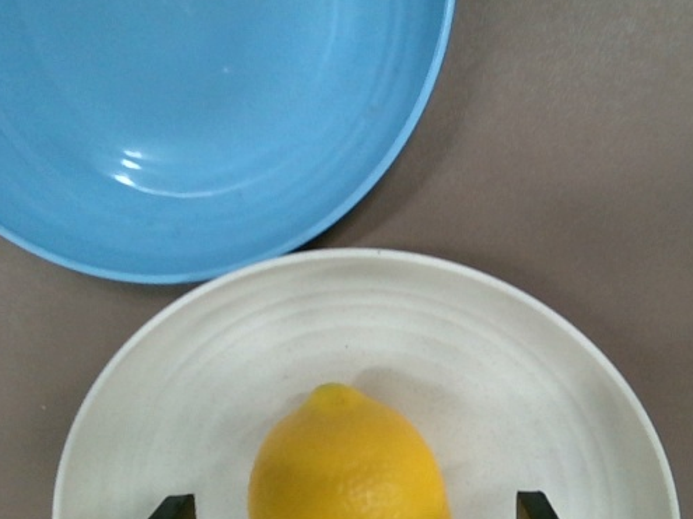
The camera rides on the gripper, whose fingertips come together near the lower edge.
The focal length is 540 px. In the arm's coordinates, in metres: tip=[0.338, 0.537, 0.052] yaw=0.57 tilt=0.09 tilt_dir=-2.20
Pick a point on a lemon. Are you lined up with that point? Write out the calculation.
Lemon: at (350, 515)
Where the gripper would land: (357, 502)
Gap right in the picture ~ 0.000 m
Gap up in the picture ~ 0.001 m
Picture right, in the arm's axes = (cos(yaw), sin(yaw)) = (cos(0.57), sin(0.57)) = (0.842, 0.540)
Picture up, in the arm's axes = (-sin(yaw), cos(yaw)) = (-0.540, 0.842)
Move = gap right * picture right + gap up * picture up = 0.000 * (0.842, 0.540) + 0.001 * (-0.540, 0.842) = (-0.001, 0.001) m
Target = tip + move = (0.338, 0.537) + (-0.001, 0.001) = (0.337, 0.538) m
Length of the move = sqrt((-0.001)**2 + 0.001**2) = 0.001 m
Lined up (within 0.02 m)? 0.001 < 0.02, so yes
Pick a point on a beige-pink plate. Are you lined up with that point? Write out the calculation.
Beige-pink plate: at (543, 389)
Where the gripper would land: (357, 502)
Gap right in the picture ~ 0.062 m
Gap up in the picture ~ 0.024 m
Picture right, in the arm's axes = (cos(yaw), sin(yaw)) = (cos(0.57), sin(0.57)) = (0.842, 0.540)
Picture up, in the arm's axes = (-sin(yaw), cos(yaw)) = (-0.540, 0.842)
Move = gap right * picture right + gap up * picture up = 0.062 * (0.842, 0.540) + 0.024 * (-0.540, 0.842) = (0.039, 0.054) m
Target = tip + move = (0.338, 0.537) + (0.039, 0.054) = (0.377, 0.591) m
Length of the move = sqrt(0.039**2 + 0.054**2) = 0.067 m
Lined up (within 0.02 m)? 0.067 >= 0.02, so no
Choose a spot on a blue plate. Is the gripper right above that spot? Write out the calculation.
Blue plate: at (195, 108)
Where the gripper would land: (357, 502)
Gap right in the picture ~ -0.063 m
Gap up in the picture ~ 0.126 m
Picture right, in the arm's axes = (cos(yaw), sin(yaw)) = (cos(0.57), sin(0.57)) = (0.842, 0.540)
Picture up, in the arm's axes = (-sin(yaw), cos(yaw)) = (-0.540, 0.842)
Move = gap right * picture right + gap up * picture up = -0.063 * (0.842, 0.540) + 0.126 * (-0.540, 0.842) = (-0.121, 0.072) m
Target = tip + move = (0.338, 0.537) + (-0.121, 0.072) = (0.217, 0.609) m
Length of the move = sqrt((-0.121)**2 + 0.072**2) = 0.141 m
Lined up (within 0.02 m)? 0.141 >= 0.02, so no
